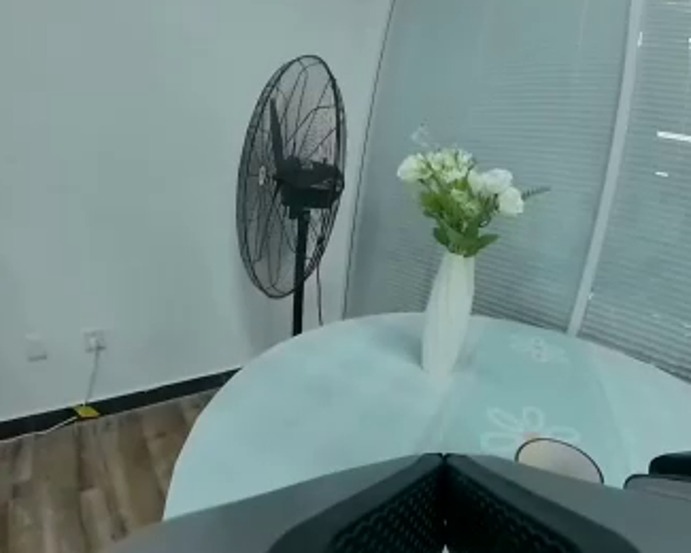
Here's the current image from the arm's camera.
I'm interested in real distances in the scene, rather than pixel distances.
point-to-point distance the spot at (x=351, y=41)–the spot at (x=662, y=334)	188 centimetres
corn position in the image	not in this picture
the spot at (x=451, y=473) distance from lens	9 centimetres
standing fan pixel	(x=290, y=177)
